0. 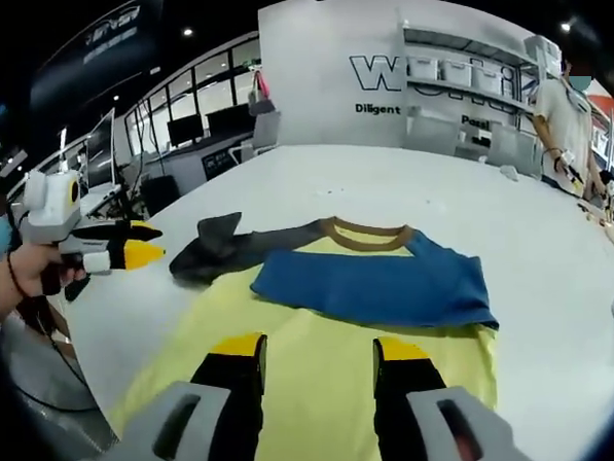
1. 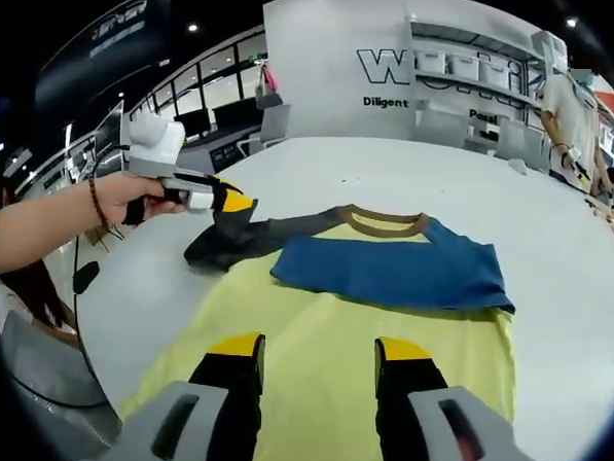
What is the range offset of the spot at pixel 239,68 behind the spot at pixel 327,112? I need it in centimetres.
~49.3 centimetres.

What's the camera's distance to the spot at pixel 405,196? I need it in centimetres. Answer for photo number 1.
~40.2 centimetres.

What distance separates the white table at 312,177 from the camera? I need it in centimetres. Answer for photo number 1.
~53.6 centimetres.

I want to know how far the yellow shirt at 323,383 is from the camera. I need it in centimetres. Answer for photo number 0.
~15.3 centimetres.

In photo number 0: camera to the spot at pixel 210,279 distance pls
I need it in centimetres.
~28.4 centimetres.

